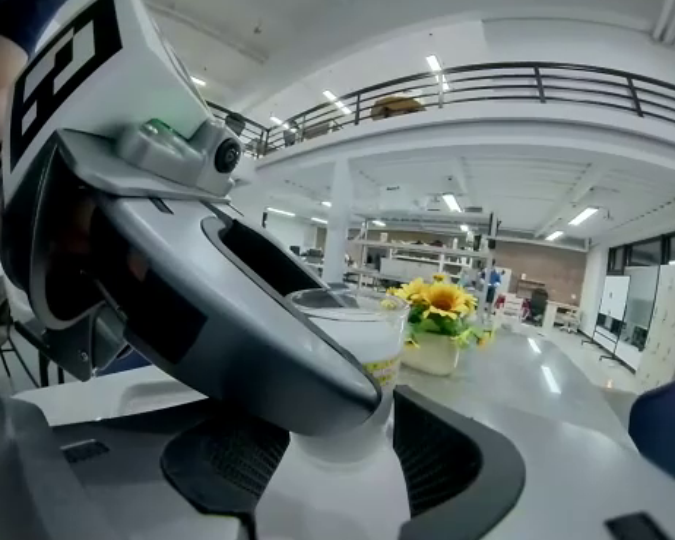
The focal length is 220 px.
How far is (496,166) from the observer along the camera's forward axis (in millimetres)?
2700

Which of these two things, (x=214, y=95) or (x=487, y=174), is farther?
(x=214, y=95)

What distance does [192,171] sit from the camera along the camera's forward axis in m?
0.105

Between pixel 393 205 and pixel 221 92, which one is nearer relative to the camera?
pixel 393 205

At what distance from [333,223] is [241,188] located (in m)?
3.284

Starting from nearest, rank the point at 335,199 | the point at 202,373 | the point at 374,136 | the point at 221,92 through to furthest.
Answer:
1. the point at 202,373
2. the point at 374,136
3. the point at 335,199
4. the point at 221,92

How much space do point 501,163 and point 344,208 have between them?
2.432 metres

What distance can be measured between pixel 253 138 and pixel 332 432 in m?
5.856

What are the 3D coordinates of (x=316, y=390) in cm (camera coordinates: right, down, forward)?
(-0.8, 4.3, 7.3)

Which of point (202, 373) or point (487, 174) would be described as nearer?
point (202, 373)

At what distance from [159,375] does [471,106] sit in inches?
124.73

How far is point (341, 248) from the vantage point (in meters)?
3.236

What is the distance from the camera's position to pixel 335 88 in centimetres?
461.9

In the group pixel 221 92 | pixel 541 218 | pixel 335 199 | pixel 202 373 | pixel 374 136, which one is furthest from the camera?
pixel 221 92

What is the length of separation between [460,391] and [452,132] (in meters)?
2.819

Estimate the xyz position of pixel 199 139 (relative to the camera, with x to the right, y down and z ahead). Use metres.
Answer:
(-0.085, -0.081, 0.113)

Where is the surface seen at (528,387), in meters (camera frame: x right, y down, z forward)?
(0.366, 0.221, 0.311)

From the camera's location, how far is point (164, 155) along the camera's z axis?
84mm

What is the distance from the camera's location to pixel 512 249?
5.531 m

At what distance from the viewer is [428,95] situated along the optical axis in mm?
2543

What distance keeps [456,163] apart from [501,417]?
357.6 centimetres

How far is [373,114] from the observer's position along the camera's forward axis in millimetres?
3047

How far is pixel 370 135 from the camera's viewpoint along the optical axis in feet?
8.998
